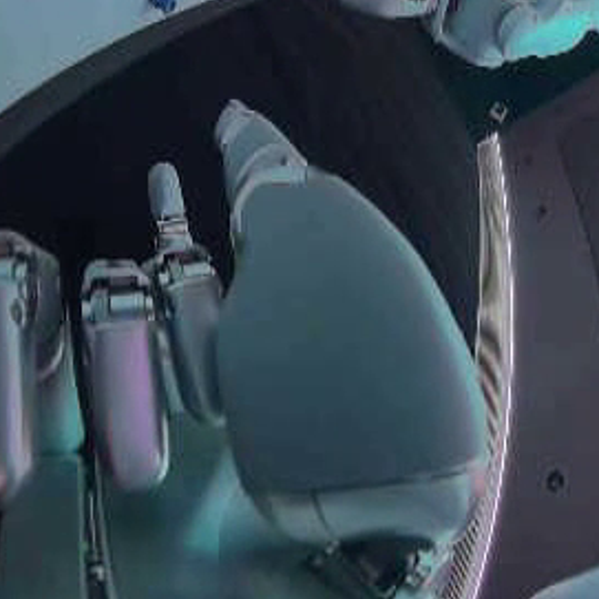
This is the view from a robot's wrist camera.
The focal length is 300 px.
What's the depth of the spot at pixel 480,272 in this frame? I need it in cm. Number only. 181.1
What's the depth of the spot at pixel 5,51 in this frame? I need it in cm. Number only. 9.2
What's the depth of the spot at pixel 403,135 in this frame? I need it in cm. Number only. 140.5
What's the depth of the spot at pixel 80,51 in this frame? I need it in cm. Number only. 15.9
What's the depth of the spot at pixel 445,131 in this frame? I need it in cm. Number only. 188.1
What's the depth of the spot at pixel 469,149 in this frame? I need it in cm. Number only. 226.0
